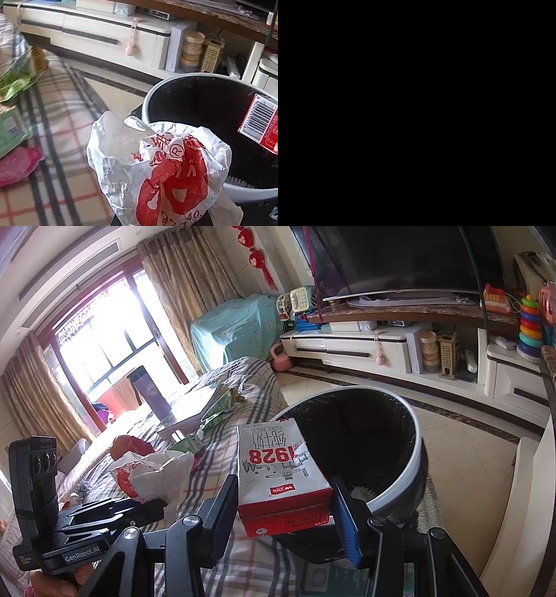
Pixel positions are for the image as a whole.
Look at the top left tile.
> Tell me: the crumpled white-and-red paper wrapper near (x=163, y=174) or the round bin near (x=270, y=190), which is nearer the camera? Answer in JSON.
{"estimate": "crumpled white-and-red paper wrapper"}
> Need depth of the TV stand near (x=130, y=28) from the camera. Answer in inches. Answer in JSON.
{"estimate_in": 45.2}
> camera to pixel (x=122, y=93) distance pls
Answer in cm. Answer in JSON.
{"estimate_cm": 121.2}
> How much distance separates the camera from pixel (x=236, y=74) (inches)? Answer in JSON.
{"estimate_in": 45.4}
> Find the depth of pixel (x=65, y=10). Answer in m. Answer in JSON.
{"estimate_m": 1.255}
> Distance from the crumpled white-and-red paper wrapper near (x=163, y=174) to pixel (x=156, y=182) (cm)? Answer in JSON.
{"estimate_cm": 0.3}
